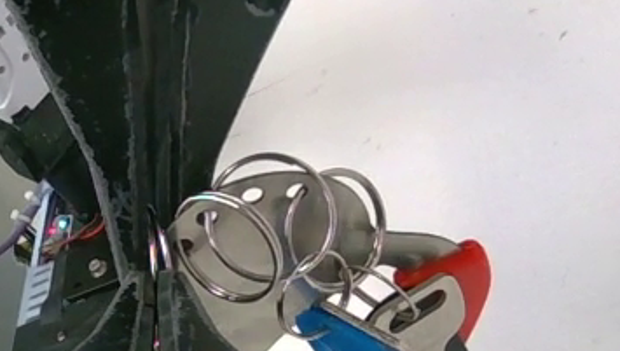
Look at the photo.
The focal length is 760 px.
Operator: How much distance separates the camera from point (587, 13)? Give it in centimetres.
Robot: 51.0 centimetres
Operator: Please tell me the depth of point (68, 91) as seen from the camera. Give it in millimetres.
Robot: 113 millimetres
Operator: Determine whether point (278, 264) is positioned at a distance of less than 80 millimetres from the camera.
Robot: no
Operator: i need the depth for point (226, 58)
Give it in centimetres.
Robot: 11.9 centimetres
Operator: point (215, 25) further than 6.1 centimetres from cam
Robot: yes
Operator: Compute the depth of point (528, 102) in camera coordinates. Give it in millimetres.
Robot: 482 millimetres
